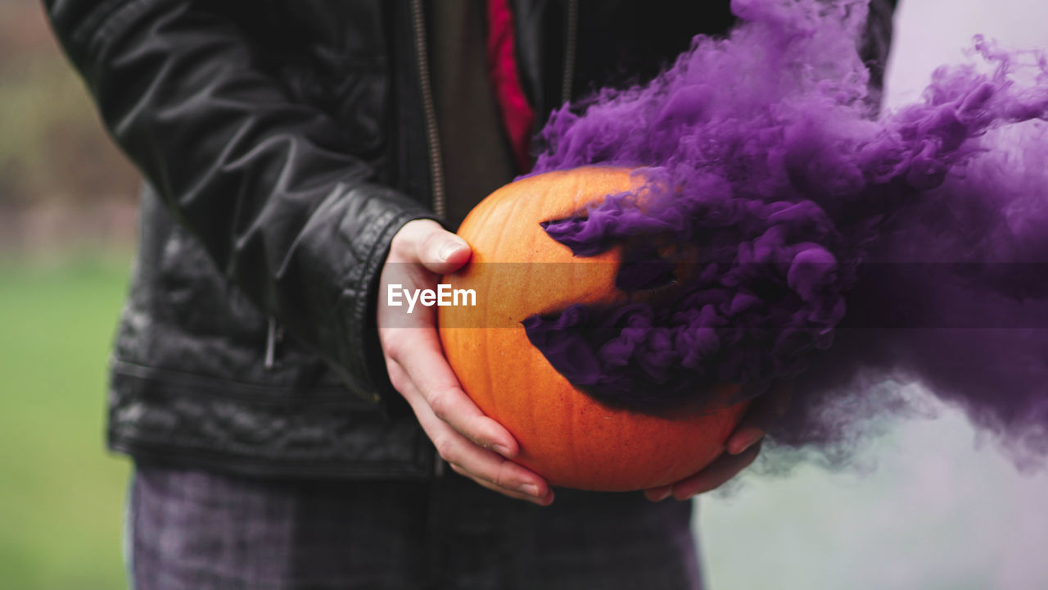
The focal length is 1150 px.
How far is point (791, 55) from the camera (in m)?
0.729
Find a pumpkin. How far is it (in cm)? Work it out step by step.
Location: (528, 375)
Edges: (487, 198), (635, 488)
Apparent size = √((635 - 487)² + (488 - 198)²) = 326 px
Real size ≈ 22.0 cm
Depth = focal length · real size / apparent size = 1150 · 22.0 / 326 = 77.6 cm
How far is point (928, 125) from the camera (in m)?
0.681
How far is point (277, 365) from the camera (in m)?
0.978
